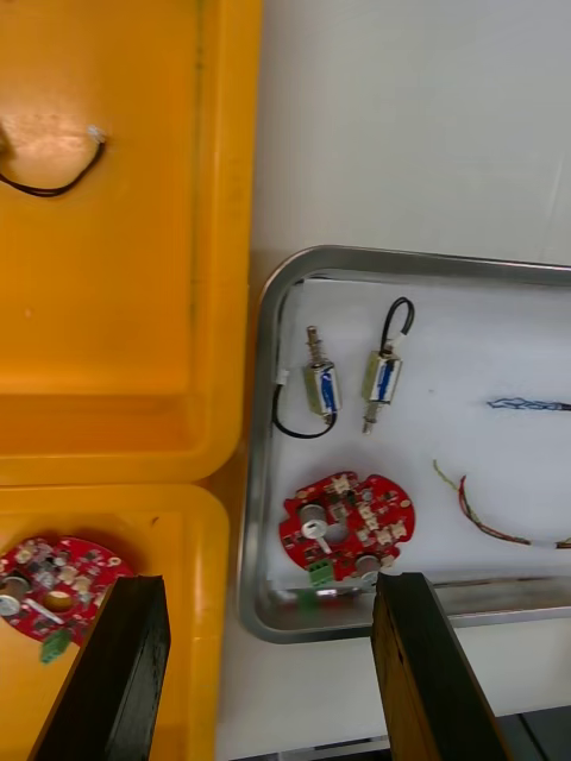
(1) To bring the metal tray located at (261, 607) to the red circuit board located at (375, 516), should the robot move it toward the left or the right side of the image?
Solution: right
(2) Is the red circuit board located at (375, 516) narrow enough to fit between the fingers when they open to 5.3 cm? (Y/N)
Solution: N
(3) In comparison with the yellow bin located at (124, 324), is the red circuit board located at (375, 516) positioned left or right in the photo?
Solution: right
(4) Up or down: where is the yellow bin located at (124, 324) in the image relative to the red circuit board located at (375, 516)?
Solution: up
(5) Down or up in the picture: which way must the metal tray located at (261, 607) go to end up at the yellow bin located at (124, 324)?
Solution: up
